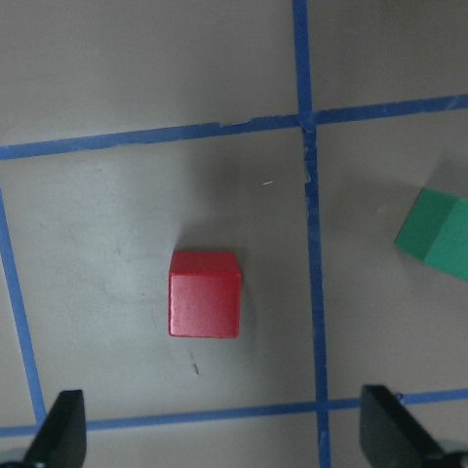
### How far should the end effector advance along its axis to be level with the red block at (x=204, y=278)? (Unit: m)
0.146 m

